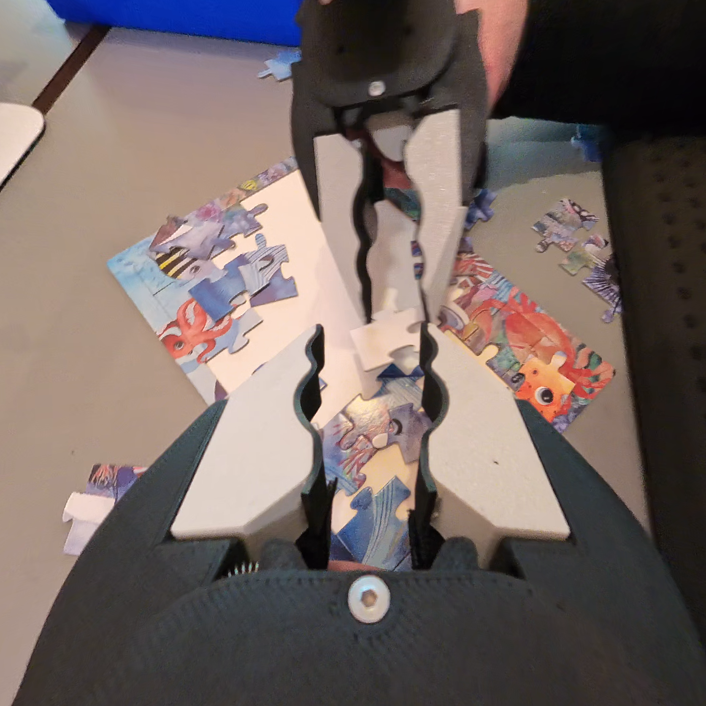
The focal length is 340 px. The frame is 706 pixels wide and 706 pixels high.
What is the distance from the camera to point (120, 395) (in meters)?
0.22

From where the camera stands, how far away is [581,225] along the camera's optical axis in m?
0.26

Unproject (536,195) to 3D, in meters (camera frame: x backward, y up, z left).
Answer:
(-0.278, 0.131, -0.155)

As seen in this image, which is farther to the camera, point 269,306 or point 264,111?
point 264,111

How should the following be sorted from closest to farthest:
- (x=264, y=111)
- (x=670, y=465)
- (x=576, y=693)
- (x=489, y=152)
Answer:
(x=576, y=693), (x=670, y=465), (x=489, y=152), (x=264, y=111)

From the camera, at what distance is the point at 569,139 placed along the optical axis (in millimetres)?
302

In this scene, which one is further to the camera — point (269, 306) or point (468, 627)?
point (269, 306)

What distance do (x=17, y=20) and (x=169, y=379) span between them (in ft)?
1.54

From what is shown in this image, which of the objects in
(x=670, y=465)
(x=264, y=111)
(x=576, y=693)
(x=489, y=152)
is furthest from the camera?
(x=264, y=111)

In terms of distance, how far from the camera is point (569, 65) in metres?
0.23

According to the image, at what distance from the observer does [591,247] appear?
25.5 cm

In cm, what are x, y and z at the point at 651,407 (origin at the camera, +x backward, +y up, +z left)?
(-19.7, -3.4, -18.4)

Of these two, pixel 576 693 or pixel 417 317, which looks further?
pixel 417 317

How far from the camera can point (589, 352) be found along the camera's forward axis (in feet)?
0.73

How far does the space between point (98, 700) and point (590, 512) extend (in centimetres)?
7.9

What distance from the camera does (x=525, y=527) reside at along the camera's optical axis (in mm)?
59

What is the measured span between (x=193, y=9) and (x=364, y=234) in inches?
13.94

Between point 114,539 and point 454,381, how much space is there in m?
0.08

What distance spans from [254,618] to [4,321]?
0.31 meters

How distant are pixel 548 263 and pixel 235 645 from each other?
285 millimetres

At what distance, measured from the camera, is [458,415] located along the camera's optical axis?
0.280ft

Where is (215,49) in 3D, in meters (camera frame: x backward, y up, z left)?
(-0.368, 0.310, 0.138)

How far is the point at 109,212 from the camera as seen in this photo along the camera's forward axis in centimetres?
28.5
